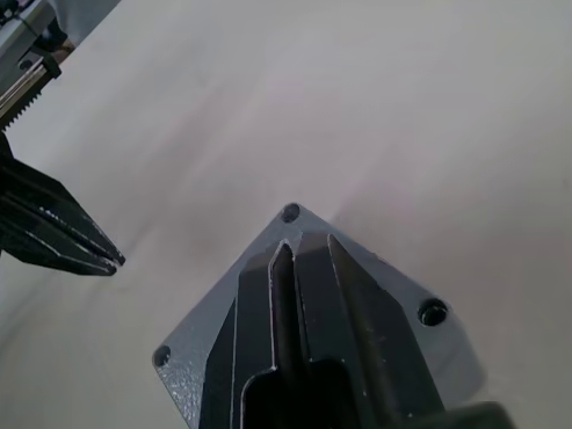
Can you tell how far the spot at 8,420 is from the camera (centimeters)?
22.9 cm
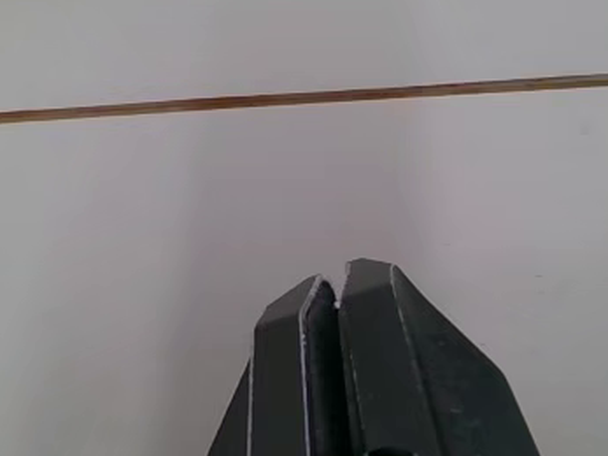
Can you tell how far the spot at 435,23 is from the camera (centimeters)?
13.8 cm
